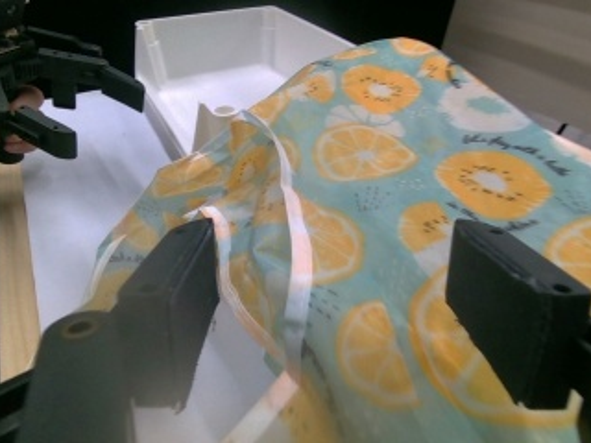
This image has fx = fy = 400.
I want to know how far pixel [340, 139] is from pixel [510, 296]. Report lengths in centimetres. The distance from pixel [340, 139] to pixel [510, 296] is 14.2 centimetres.
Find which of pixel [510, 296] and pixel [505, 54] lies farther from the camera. Between pixel [510, 296] and pixel [505, 54], the more distant from the lens is pixel [505, 54].
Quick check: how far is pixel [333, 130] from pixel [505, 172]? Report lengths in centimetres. The vector from pixel [333, 130] to pixel [505, 172] has a length of 8.6 centimetres.
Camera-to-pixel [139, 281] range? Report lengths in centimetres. Looking through the camera, pixel [139, 281] is about 7.2 centimetres away.
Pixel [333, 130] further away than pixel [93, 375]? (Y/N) Y
